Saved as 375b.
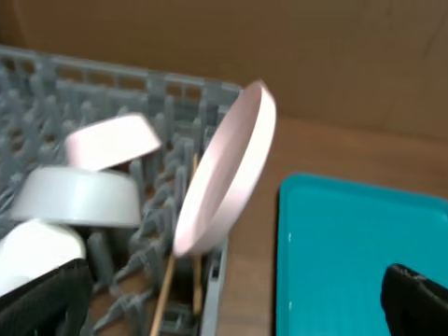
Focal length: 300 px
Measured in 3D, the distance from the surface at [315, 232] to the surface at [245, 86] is 34.3 centimetres.
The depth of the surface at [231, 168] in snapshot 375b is 33.5 centimetres.
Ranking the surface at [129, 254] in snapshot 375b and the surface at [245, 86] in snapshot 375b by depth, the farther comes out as the surface at [245, 86] in snapshot 375b.
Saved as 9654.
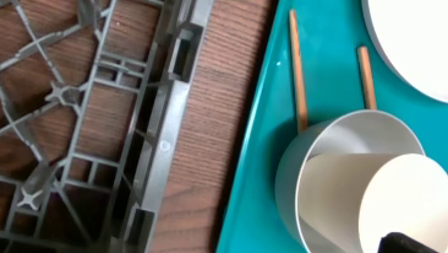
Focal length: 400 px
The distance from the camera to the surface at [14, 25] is 25.6 centimetres.
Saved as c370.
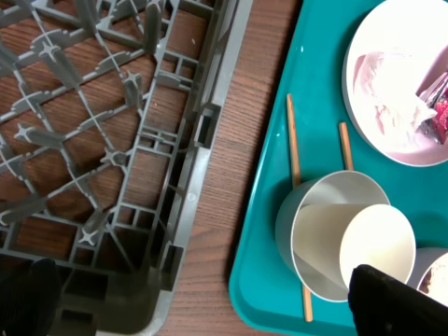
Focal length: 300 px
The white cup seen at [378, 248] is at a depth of 24.0 centimetres.
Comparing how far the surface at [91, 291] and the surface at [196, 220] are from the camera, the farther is the surface at [196, 220].
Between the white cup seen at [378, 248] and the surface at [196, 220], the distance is 15.7 centimetres.
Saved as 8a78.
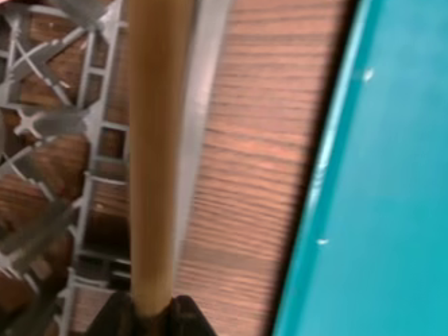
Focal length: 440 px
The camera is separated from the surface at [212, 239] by 25.4 centimetres.
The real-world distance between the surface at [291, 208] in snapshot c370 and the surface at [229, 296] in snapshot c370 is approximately 10.4 centimetres.
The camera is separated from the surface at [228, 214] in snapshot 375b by 22.2 centimetres.
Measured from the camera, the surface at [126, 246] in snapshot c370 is 27.2 centimetres away.
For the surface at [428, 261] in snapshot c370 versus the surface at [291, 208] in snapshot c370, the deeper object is the surface at [428, 261] in snapshot c370.
